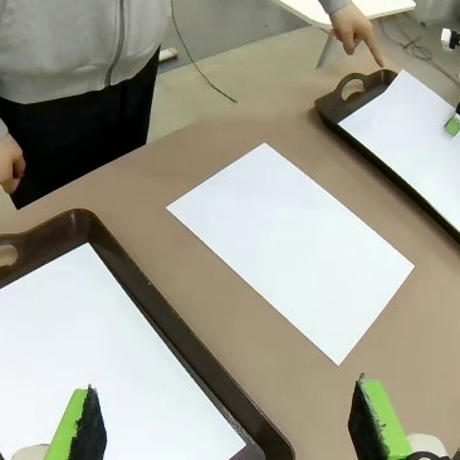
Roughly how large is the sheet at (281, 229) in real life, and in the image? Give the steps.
True span ≈ 29.5 cm
Endpoints: (219, 172), (376, 316)
Span in pixels = √((376 - 219)² + (316 - 172)²) = 213 px
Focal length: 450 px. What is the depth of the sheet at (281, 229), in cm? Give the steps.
Distance = focal length × true span / span in pixels = 450 × 29.5 / 213 = 62.3 cm
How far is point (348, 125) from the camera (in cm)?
75.1
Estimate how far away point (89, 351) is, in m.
0.465
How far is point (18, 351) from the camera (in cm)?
44.8
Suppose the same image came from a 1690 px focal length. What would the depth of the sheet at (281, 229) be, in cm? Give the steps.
Distance = focal length × true span / span in pixels = 1690 × 29.5 / 213 = 234.1 cm
